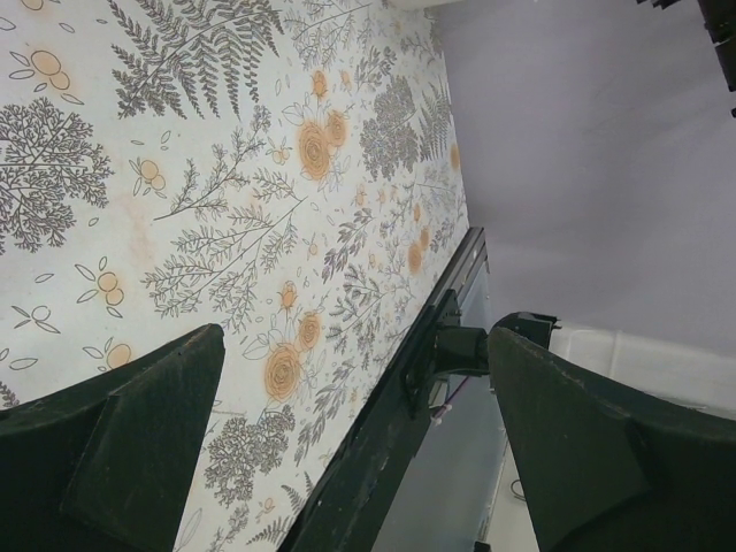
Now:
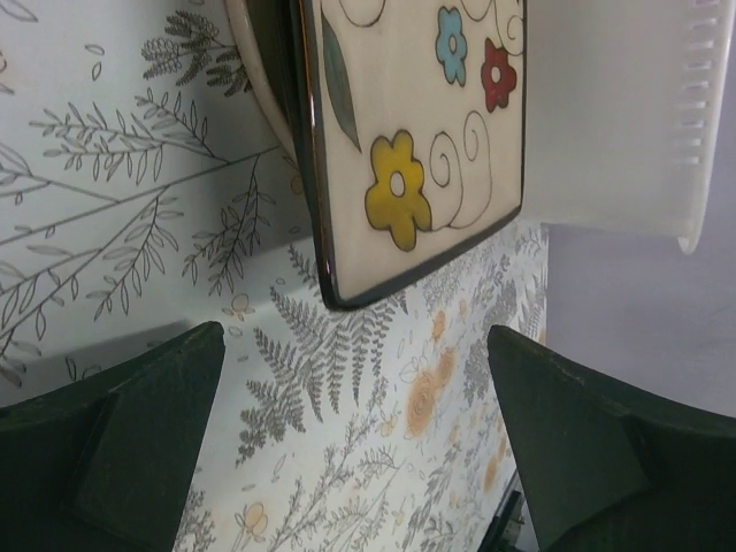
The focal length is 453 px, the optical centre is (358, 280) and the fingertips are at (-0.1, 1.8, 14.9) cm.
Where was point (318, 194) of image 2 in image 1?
out of view
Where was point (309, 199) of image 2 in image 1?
out of view
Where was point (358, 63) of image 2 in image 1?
out of view
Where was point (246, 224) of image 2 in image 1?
out of view
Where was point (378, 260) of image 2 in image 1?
out of view
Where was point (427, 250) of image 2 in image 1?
out of view
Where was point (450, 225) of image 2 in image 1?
out of view
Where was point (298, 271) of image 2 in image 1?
out of view
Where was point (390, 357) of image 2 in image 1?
[267, 90]
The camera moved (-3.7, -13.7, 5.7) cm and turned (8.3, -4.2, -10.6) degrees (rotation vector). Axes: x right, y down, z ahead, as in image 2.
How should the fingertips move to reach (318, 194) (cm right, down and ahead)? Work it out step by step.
Same point in image 1: out of view, so can't triangulate
Estimated depth ≈ 12.9 cm
Right of the camera = (x - centre x) · depth / focal length = (318 - 358) · 12.9 / 453 = -1.1 cm
Down from the camera = (y - centre y) · depth / focal length = (194 - 280) · 12.9 / 453 = -2.4 cm
From the fingertips = (right, down, depth) - fingertips = (-1.1, -2.4, 12.9) - (-0.1, 1.8, 14.9) = (-1.0, -4.2, -2.0) cm
Would the fingertips close on that exact spot? no
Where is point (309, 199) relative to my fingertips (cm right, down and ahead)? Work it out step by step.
Same point in image 1: out of view, so can't triangulate
Estimated depth ≈ 13.0 cm
Right of the camera = (x - centre x) · depth / focal length = (309 - 358) · 13.0 / 453 = -1.4 cm
Down from the camera = (y - centre y) · depth / focal length = (199 - 280) · 13.0 / 453 = -2.3 cm
From the fingertips = (right, down, depth) - fingertips = (-1.4, -2.3, 13.0) - (-0.1, 1.8, 14.9) = (-1.3, -4.1, -1.9) cm
Would the fingertips close on that exact spot? no
